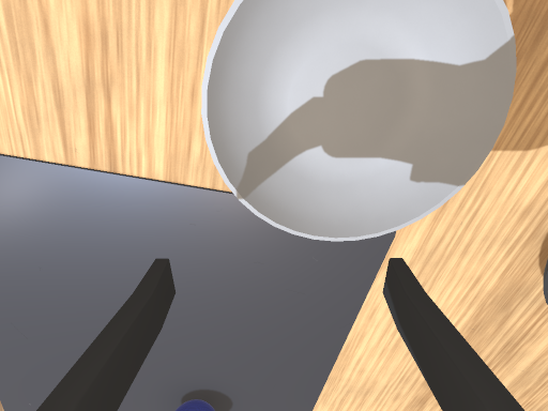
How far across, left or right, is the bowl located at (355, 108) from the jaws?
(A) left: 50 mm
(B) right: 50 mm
(B)
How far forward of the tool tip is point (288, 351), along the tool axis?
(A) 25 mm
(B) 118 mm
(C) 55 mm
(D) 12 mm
(B)
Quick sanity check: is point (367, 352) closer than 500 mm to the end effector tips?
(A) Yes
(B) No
(A)
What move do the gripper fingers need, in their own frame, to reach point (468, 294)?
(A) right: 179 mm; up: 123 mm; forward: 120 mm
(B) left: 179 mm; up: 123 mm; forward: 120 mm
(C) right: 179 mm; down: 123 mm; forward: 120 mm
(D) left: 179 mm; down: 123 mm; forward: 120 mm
(C)
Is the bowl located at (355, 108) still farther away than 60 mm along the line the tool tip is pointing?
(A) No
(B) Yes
(B)
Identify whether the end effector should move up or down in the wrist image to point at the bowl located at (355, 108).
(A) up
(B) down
(A)
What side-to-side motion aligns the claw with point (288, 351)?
Right: 12 mm.
